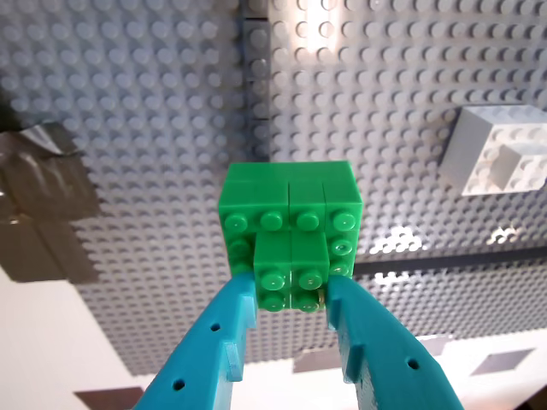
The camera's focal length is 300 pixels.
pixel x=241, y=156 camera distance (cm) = 12
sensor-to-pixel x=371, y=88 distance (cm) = 11
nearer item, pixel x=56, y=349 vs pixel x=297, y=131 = pixel x=297, y=131
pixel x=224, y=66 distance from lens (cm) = 10
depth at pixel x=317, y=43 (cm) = 10
